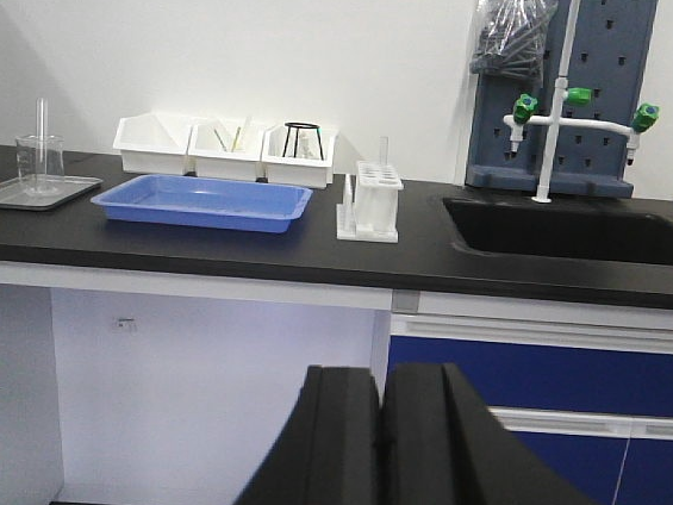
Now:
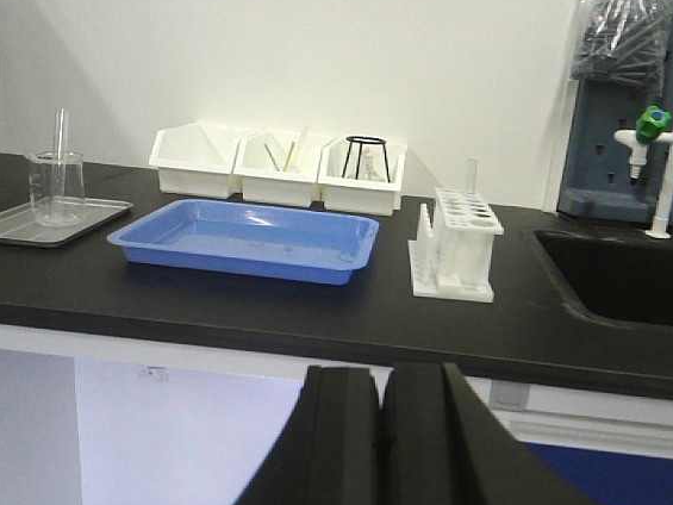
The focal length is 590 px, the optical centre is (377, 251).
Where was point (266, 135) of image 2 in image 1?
[214, 122]
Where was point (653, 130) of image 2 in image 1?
[524, 113]
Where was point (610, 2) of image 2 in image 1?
[499, 10]
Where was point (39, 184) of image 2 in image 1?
[27, 160]
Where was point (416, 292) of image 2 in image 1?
[339, 236]
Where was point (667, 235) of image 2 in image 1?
[548, 199]
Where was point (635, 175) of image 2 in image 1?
[514, 149]
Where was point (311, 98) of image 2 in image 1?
[253, 90]
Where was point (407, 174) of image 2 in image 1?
[338, 153]
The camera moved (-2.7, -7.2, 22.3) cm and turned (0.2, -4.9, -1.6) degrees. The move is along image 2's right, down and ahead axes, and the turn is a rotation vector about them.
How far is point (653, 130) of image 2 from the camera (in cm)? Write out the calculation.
Same point in image 1: (524, 113)
Lens distortion: small
With the camera's turn undone = (524, 113) rotated by (-0.2, 4.9, 1.6) degrees = (583, 117)
Shift in x = 583 - 653 = -70 px
Pixels from centre = 583 - 377 = 206 px
Depth = (focal length * move right - pixels from centre * move ahead) / shift = (590 * (-2.7) - 206 * 22.3) / (-70) = (-1593 - 4593.8) / (-70) = -6186.8 / (-70) = 88.4 cm
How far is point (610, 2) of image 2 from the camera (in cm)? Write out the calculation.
Same point in image 1: (499, 10)
Lens distortion: small
With the camera's turn undone = (499, 10) rotated by (-0.2, 4.9, 1.6) degrees = (559, 11)
Shift in x = 559 - 610 = -51 px
Pixels from centre = 559 - 377 = 182 px
Depth = (focal length * move right - pixels from centre * move ahead) / shift = (590 * (-2.7) - 182 * 22.3) / (-51) = (-1593 - 4058.6) / (-51) = -5651.6 / (-51) = 110.8 cm
